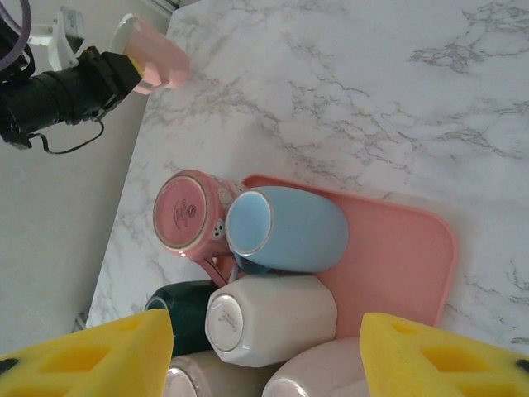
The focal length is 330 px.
Prompt: How far away from the fingertips is the white mug located at (327, 370)?
Options: 27.9 cm | 5.9 cm | 9.9 cm | 16.7 cm
Response: 16.7 cm

Prompt: I wonder which is closer to the gripper fingertips, the dark green mug located at (184, 299) or the blue mug located at (289, 229).
Options: the dark green mug | the blue mug
Response: the blue mug

